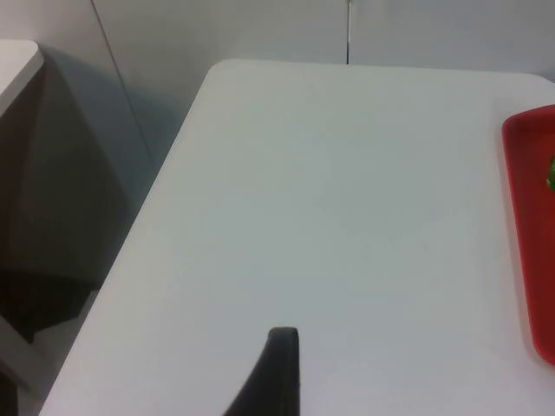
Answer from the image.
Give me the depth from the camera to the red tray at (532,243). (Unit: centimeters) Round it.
~56 centimeters

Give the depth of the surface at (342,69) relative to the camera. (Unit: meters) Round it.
~0.81 meters

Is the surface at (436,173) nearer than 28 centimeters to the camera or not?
no

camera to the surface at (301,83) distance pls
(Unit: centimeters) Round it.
~79 centimeters

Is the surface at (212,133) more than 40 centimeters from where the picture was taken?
yes

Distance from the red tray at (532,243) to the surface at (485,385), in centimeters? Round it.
~17 centimeters

